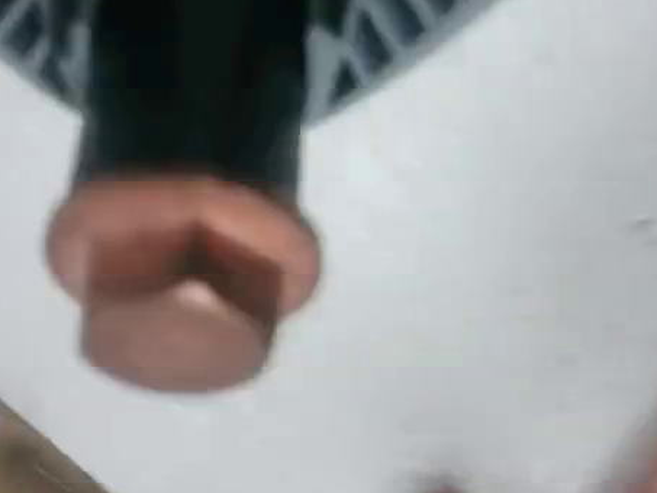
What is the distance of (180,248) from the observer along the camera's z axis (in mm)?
89

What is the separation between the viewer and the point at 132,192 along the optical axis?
0.294 feet

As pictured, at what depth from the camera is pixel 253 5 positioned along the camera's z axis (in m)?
0.10

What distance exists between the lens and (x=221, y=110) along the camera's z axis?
94 millimetres

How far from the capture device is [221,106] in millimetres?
94

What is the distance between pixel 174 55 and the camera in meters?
0.10

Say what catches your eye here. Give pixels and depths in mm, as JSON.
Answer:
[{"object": "black cylindrical plastic sleeve", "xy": [195, 41], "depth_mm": 98}]

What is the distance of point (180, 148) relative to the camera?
90mm
